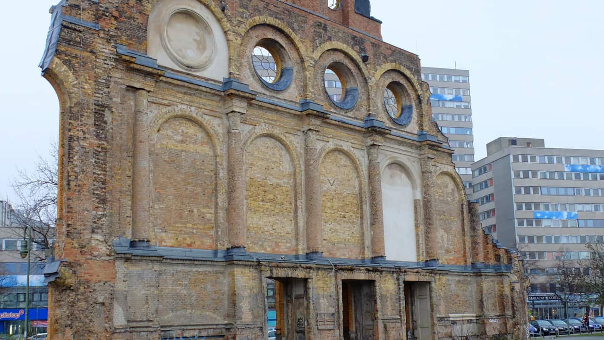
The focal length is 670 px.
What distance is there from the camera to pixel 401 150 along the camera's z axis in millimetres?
30228

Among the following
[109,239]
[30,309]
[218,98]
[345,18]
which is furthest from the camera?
[30,309]

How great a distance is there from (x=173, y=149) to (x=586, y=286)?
32.6 metres

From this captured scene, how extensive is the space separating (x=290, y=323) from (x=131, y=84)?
10426 millimetres

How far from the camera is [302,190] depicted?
25.4 m

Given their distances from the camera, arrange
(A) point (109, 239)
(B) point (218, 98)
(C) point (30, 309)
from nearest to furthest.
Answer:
1. (A) point (109, 239)
2. (B) point (218, 98)
3. (C) point (30, 309)

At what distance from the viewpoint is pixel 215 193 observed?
22525mm

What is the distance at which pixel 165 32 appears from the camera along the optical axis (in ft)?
73.0

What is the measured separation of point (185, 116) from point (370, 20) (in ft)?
40.3

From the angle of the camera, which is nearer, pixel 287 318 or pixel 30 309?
pixel 287 318

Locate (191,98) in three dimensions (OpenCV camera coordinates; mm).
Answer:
(-3701, -2388, 22434)

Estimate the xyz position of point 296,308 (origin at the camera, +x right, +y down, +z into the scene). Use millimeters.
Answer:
(-207, 5057, 24479)

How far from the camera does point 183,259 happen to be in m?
21.0

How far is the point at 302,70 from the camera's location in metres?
26.6

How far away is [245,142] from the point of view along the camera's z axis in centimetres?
2373

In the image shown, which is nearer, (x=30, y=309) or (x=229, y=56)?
(x=229, y=56)

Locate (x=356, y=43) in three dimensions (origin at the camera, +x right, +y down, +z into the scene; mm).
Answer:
(2356, -5511, 29073)

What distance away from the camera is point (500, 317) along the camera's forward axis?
105ft

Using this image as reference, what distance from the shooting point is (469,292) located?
1250 inches

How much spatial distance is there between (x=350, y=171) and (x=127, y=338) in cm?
1220

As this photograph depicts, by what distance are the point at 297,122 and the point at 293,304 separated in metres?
6.94

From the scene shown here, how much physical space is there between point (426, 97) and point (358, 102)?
4.94m

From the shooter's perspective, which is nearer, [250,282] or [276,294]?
[250,282]
